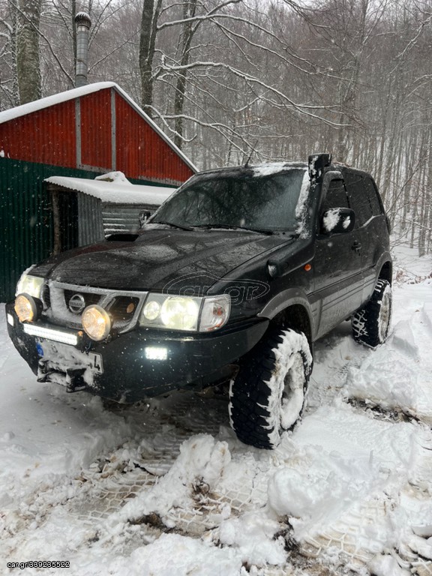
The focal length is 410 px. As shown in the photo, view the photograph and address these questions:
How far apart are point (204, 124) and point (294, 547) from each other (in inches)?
514

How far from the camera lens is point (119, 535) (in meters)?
1.98

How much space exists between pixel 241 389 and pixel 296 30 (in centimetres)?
1410

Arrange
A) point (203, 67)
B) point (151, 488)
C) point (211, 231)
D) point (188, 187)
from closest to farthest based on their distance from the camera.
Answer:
point (151, 488)
point (211, 231)
point (188, 187)
point (203, 67)

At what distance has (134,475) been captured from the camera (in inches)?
96.0

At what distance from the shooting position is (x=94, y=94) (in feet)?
29.9

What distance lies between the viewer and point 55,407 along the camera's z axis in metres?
3.10

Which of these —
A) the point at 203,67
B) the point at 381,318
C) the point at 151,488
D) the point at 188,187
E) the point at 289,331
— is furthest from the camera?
the point at 203,67

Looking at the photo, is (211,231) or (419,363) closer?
(211,231)

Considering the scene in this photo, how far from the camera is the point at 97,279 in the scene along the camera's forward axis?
2.41 metres

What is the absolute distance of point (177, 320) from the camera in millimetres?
2227

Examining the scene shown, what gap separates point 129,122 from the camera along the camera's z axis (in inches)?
400

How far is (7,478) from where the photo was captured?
7.48 ft

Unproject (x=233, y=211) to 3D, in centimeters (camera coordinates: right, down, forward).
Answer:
(15, -64, 340)

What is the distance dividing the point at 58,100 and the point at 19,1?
200 inches

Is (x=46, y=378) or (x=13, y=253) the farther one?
(x=13, y=253)

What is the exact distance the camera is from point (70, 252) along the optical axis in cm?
307

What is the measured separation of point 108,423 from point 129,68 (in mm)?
20660

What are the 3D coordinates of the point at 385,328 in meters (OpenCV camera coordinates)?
(2.04, 0.48, 4.95)

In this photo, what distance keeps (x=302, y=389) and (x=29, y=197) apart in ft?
22.6

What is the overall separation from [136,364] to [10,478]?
96cm

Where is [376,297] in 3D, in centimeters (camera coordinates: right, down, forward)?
(185, 11, 471)

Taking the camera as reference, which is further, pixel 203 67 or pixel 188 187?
pixel 203 67
